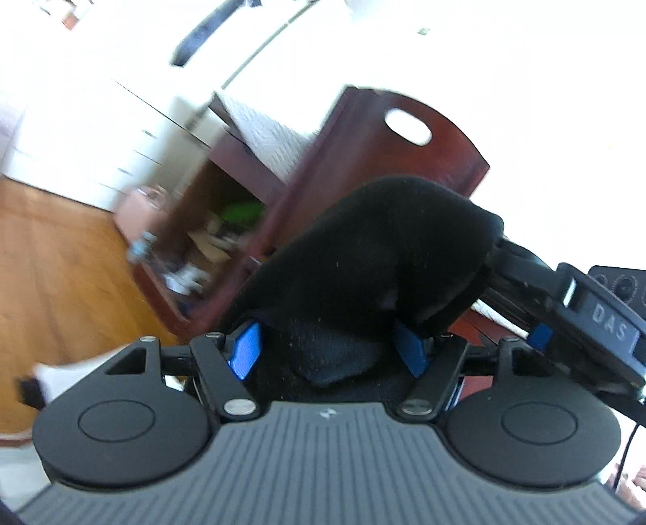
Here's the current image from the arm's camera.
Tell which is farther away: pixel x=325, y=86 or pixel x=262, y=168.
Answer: pixel x=325, y=86
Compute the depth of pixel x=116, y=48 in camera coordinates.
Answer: ~67 cm
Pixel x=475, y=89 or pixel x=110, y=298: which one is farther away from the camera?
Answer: pixel x=475, y=89
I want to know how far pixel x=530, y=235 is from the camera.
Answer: ~116 cm
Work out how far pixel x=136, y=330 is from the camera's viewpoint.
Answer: ~82 cm
